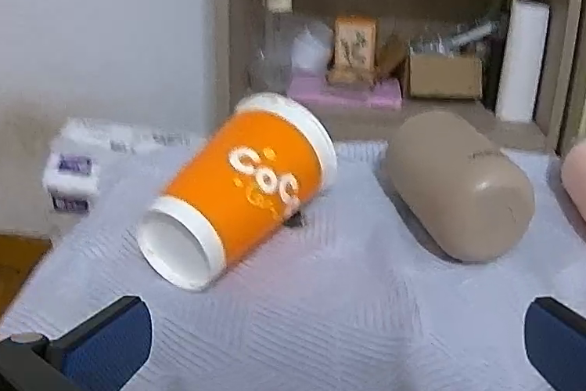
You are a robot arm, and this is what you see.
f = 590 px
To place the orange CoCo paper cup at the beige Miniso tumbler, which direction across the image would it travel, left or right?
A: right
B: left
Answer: A
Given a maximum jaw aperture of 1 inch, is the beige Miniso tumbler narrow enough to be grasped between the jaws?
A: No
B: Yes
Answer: A
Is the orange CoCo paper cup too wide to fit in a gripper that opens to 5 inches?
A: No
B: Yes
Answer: A
